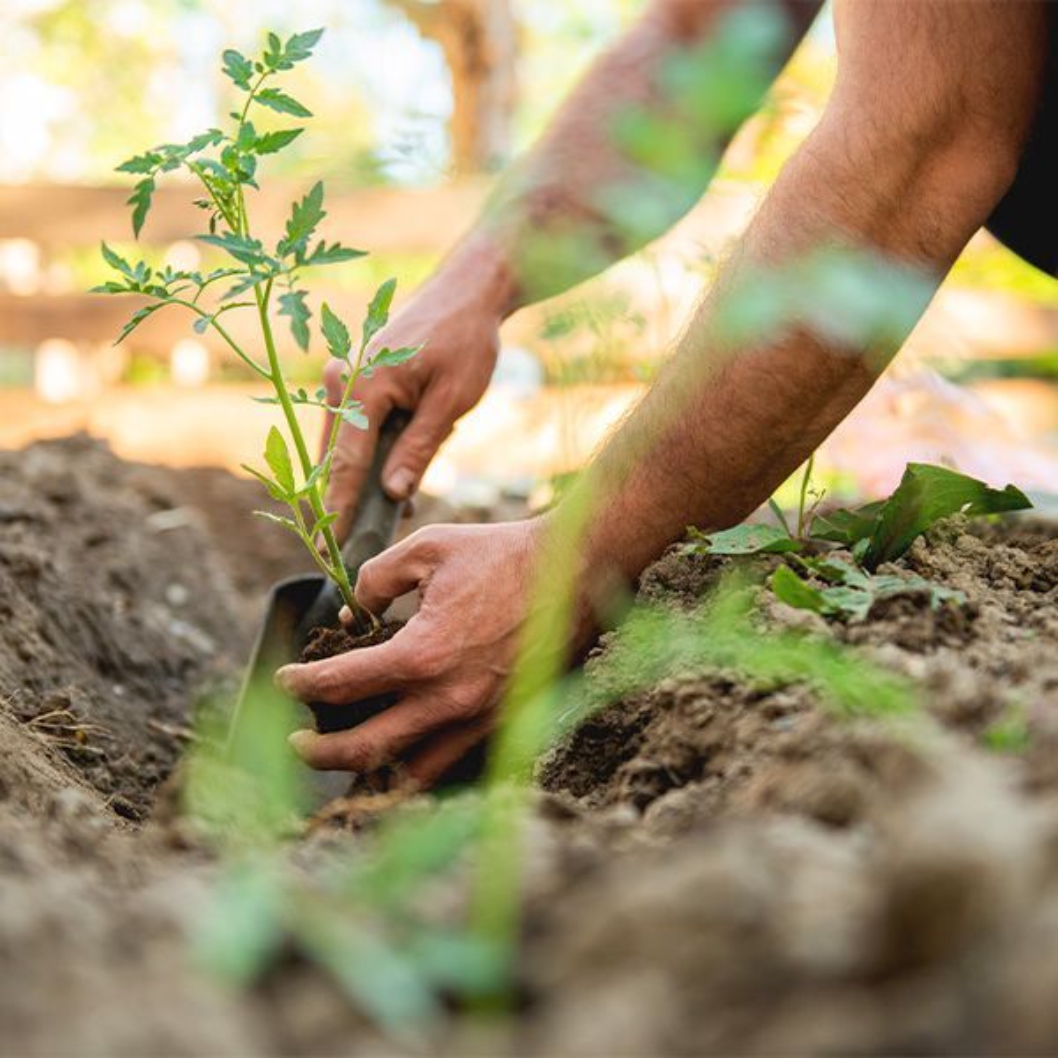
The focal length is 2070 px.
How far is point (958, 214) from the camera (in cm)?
97.3
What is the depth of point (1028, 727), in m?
0.752
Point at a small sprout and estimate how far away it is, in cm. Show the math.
Pixel: (260, 284)
Opposite edges: (223, 57), (355, 607)
Apparent span = √((355 - 223)² + (607 - 57)²) = 566 px
Physical span ≈ 26.2 cm
Depth = focal length × physical span / apparent span = 2070 × 26.2 / 566 = 95.8 cm
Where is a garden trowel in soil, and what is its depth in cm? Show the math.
Pixel: (312, 614)
Opposite edges: (249, 759), (401, 413)
Apparent span = √((401 - 249)² + (759 - 413)²) = 378 px
Physical span ≈ 21.0 cm
Depth = focal length × physical span / apparent span = 2070 × 21.0 / 378 = 115.0 cm
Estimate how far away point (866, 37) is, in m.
0.962
